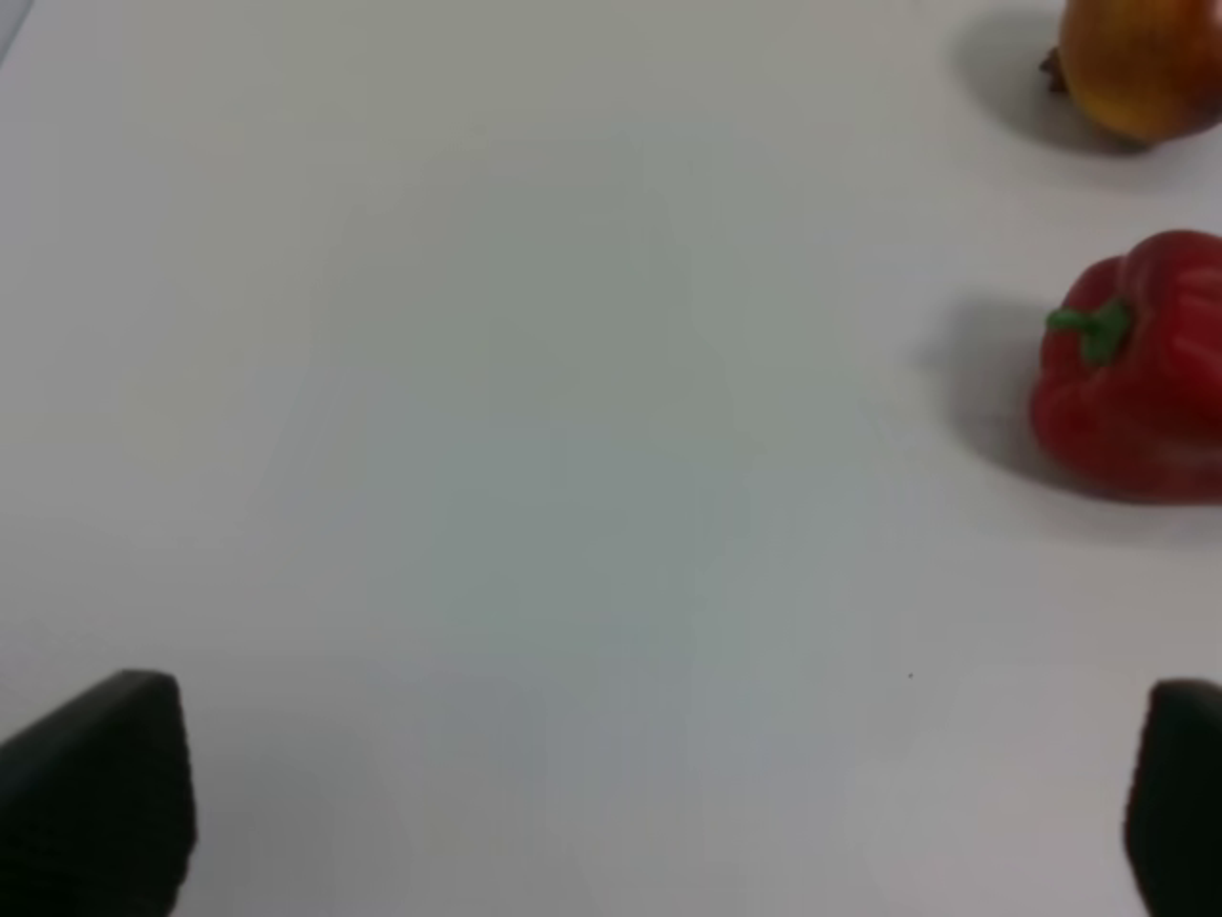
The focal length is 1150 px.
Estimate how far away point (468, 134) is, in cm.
41.0
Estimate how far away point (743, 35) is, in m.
0.443
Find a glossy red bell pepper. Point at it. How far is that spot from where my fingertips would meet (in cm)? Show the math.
Where the fingertips would meet: at (653, 748), depth ≈ 12.4 cm
Glossy red bell pepper: at (1127, 400), depth ≈ 30.9 cm
Ahead = object depth − fingertip depth = 30.9 − 12.4 = 18.5 cm
Right of the fingertips ≈ 13.0 cm
Down from the fingertips ≈ -4.7 cm
Distance = √(ahead² + right² + down²) = √(18.5² + 13.0² + (-4.7)²) = 23.1 cm
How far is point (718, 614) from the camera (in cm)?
33.1
